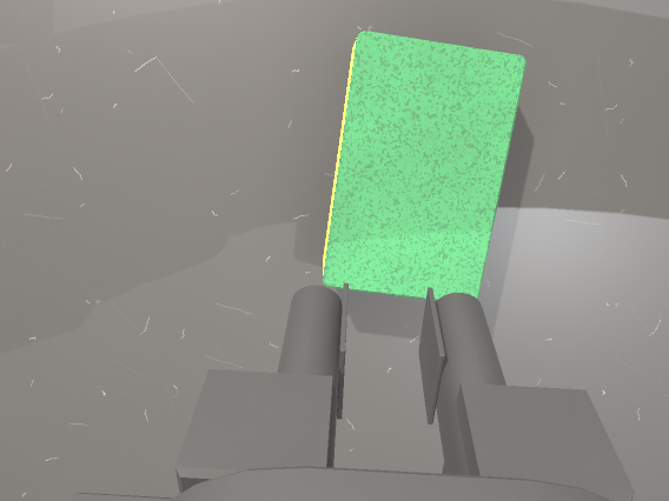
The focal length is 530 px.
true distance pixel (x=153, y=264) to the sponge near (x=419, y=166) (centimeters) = 14.1
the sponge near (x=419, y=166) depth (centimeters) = 22.7
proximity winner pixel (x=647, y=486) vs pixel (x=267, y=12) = pixel (x=267, y=12)
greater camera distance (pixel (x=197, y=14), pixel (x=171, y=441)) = pixel (x=171, y=441)
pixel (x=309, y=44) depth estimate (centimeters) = 24.6
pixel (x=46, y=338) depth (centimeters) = 27.6
